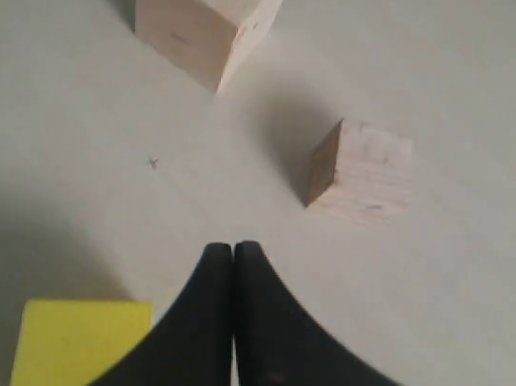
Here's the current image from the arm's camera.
required lateral move for the yellow cube located at (72,340): left
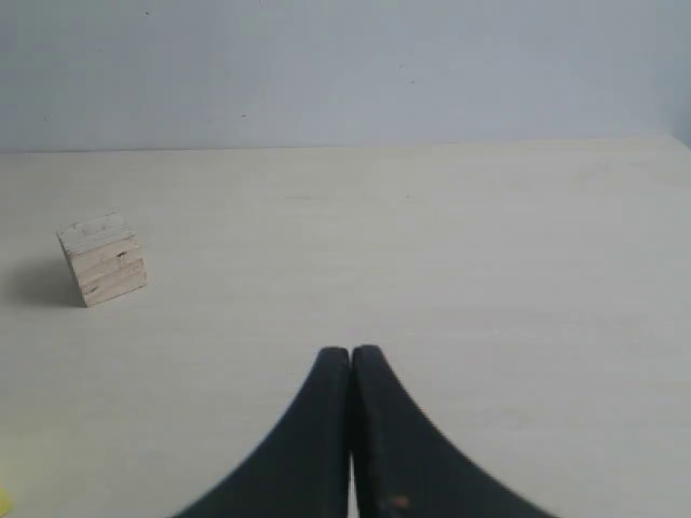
required lateral move for the smallest whitish cube: left
